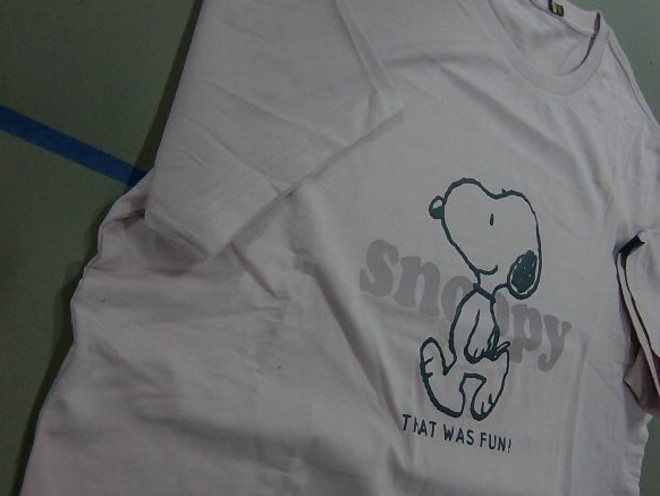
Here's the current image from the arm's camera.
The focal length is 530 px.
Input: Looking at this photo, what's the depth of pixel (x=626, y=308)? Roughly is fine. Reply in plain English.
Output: That's 19 inches.
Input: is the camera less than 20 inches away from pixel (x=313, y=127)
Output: Yes.
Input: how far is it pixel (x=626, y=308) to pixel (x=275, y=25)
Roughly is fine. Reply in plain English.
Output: About 15 inches, straight-line.
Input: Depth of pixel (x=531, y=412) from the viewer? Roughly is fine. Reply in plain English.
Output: Looks like 16 inches.
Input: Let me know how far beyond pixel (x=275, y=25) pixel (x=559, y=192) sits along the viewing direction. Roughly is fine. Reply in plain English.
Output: About 5 inches.
